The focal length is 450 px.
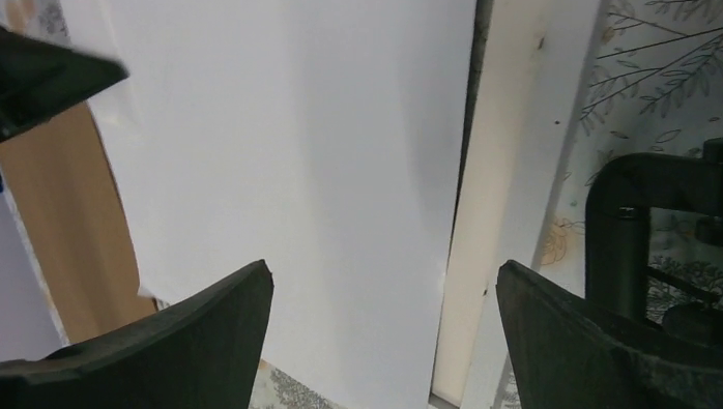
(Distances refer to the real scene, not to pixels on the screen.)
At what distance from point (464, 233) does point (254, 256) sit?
0.18 meters

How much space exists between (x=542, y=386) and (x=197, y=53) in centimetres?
30.1

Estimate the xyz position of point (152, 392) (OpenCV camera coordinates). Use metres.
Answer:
(-0.035, 0.032, 0.076)

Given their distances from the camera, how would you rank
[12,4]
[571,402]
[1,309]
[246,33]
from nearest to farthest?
1. [571,402]
2. [246,33]
3. [12,4]
4. [1,309]

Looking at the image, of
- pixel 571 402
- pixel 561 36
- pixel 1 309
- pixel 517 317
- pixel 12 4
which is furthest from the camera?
pixel 1 309

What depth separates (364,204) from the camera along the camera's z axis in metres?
0.27

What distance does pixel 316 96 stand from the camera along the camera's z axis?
0.885 feet

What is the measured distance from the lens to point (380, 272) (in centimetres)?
27.6

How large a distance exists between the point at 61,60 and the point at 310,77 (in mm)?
189

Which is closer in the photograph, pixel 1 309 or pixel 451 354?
pixel 451 354

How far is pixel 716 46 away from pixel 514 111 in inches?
2.99

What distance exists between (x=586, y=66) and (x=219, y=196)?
0.27 metres

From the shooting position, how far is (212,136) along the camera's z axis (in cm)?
33.0

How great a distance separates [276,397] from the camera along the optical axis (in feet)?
1.34

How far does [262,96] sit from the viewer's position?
0.963ft

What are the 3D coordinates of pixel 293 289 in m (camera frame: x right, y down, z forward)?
(-0.049, 0.062, 0.326)

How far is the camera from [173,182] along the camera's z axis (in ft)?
1.22

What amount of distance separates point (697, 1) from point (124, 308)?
1.938ft

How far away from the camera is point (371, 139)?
0.26 meters

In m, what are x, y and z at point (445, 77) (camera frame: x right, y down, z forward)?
(0.042, -0.063, 0.221)

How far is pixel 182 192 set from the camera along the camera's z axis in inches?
14.54

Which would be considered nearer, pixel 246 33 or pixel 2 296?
pixel 246 33

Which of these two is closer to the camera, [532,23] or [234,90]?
[532,23]
